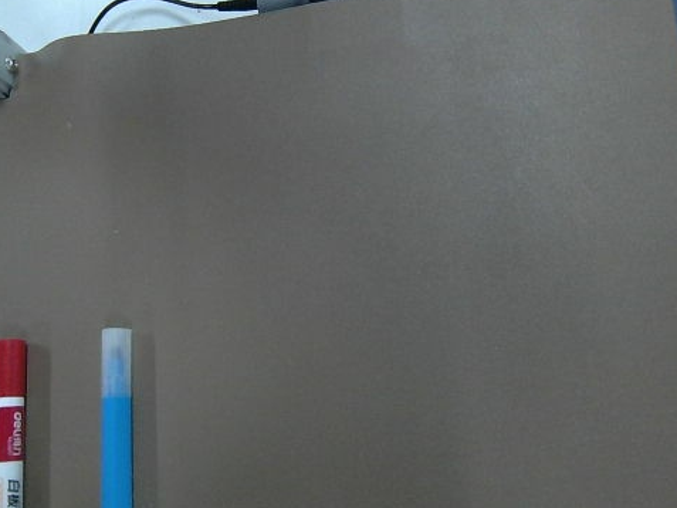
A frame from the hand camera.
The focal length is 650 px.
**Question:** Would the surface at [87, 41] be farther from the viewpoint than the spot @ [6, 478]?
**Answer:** yes

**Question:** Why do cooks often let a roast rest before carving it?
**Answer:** Resting lets the juices settle back through the meat, so less runs out when it is cut.

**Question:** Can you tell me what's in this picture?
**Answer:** A mostly empty brownish-grey surface with a red and white marker and a blue pen with a translucent cap at the lower left, and a black cable on a white area along the top edge.

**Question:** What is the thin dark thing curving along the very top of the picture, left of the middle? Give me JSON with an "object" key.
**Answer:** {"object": "black cable"}

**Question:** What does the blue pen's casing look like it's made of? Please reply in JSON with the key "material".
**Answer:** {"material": "plastic"}

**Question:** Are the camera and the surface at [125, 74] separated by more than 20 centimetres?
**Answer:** yes

